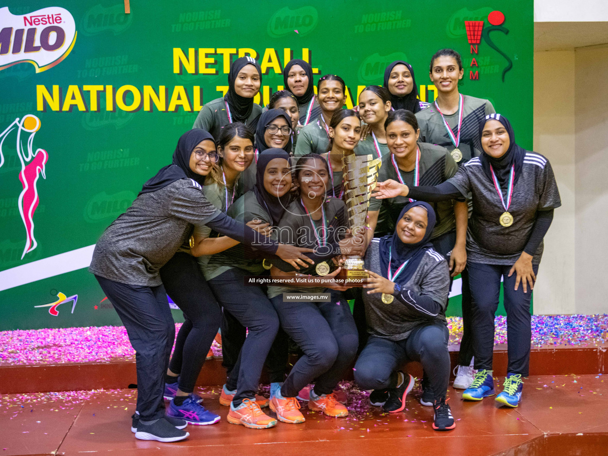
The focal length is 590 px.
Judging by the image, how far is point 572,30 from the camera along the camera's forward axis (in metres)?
5.27

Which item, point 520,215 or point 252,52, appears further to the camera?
point 252,52

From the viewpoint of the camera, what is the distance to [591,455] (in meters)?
2.82

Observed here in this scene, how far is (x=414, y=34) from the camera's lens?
492cm

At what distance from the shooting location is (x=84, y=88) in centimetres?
468

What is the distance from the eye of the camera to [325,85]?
11.4ft

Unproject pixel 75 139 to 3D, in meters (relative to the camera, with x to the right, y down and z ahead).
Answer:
(-1.82, -0.71, 4.71)

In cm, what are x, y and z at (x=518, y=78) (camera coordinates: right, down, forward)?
(181, -126, 500)

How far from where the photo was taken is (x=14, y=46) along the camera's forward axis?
463 cm

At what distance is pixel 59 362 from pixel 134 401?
0.63 m

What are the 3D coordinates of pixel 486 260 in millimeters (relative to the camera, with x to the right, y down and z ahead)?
(1010, 181, 3281)

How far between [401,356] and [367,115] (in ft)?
4.43

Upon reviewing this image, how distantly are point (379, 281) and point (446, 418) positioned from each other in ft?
2.43

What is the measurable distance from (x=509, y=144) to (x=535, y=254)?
62 centimetres

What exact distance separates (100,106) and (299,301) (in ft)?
8.79

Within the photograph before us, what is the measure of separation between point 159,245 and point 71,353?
1563mm

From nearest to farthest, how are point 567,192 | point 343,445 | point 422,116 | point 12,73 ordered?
1. point 343,445
2. point 422,116
3. point 12,73
4. point 567,192

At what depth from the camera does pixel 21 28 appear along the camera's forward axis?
4.63 metres

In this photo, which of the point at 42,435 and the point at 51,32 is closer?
the point at 42,435

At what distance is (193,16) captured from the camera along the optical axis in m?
4.75

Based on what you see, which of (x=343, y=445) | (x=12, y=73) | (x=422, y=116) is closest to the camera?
(x=343, y=445)

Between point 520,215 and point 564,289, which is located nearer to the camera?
point 520,215

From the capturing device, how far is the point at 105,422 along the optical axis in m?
3.00
